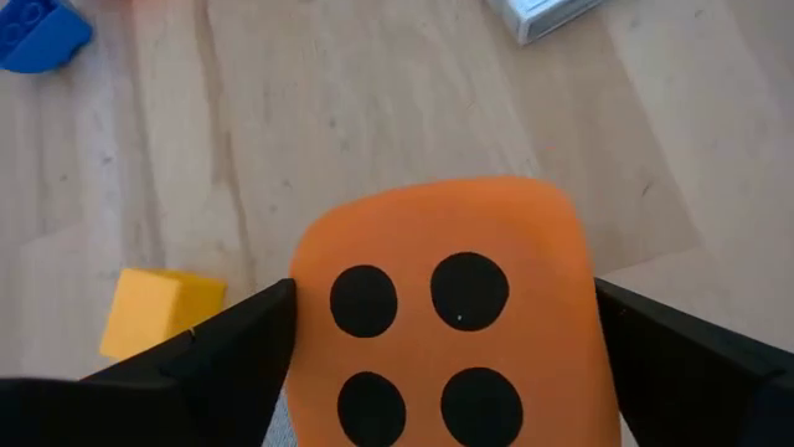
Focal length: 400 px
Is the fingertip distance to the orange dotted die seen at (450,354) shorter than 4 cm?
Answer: yes
